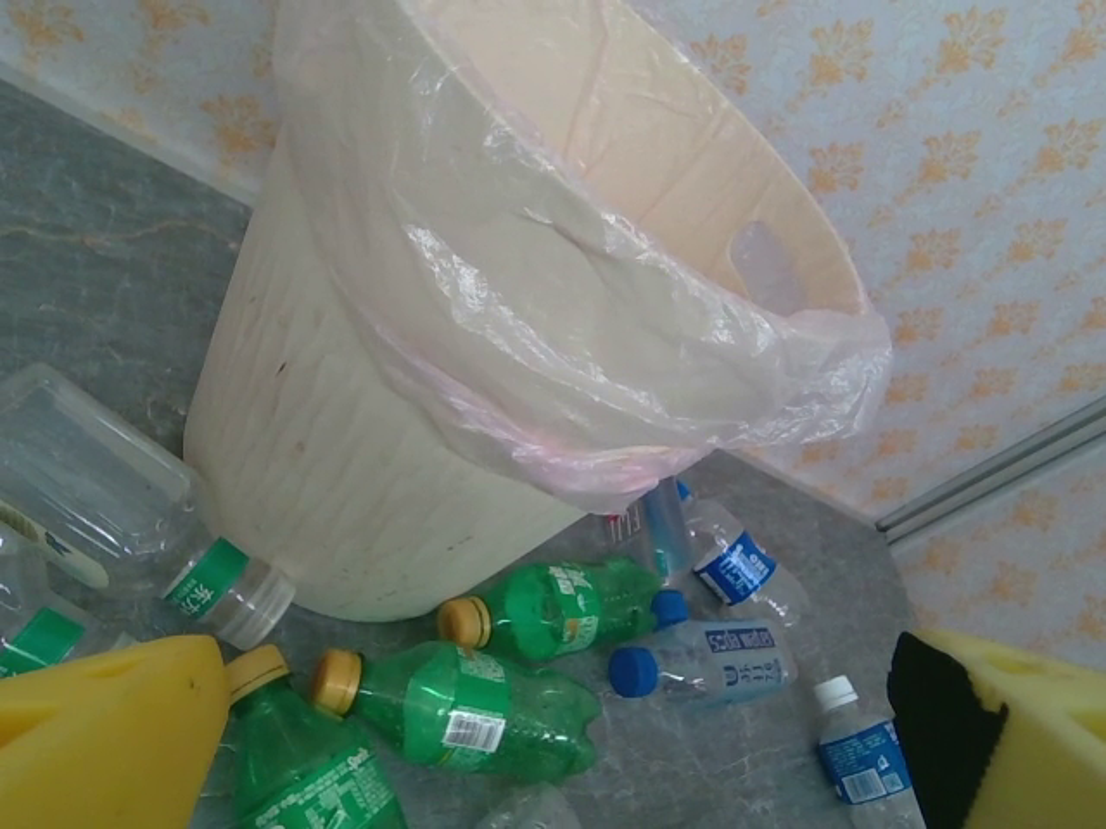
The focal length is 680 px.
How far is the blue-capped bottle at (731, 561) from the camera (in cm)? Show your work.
Physical size: about 5.5 cm
Edge pixels: (707, 585), (753, 540)
Apparent size = sqrt((753 - 707)^2 + (585 - 540)^2) = 64 px
Depth = focal length * physical size / apparent size = 680 * 5.5 / 64 = 58.4 cm
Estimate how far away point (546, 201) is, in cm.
18.2
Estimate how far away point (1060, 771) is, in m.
0.064
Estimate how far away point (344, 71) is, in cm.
19.6
